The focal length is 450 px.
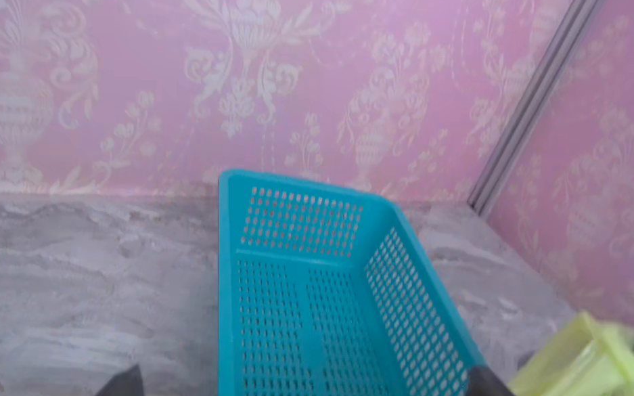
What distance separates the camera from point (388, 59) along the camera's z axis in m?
0.738

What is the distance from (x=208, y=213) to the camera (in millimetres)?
694

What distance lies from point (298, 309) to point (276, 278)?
53mm

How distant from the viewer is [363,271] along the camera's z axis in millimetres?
682

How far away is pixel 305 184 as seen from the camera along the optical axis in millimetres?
640

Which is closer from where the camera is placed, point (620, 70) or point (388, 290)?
point (388, 290)

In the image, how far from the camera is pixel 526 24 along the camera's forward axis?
81.7 cm

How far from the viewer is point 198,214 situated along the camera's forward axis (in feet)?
2.240

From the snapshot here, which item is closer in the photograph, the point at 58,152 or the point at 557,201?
the point at 58,152

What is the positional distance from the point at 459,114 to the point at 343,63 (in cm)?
29.2

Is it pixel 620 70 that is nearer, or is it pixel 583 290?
pixel 620 70

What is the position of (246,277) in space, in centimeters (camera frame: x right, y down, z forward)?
(-9.3, 9.2, 61.1)

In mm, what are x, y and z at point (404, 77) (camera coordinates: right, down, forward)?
(151, -197, 773)

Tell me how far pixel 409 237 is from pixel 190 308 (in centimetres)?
28.6

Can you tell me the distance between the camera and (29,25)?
50.7cm

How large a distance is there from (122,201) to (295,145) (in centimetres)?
28.0

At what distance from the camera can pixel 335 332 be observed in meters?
0.589
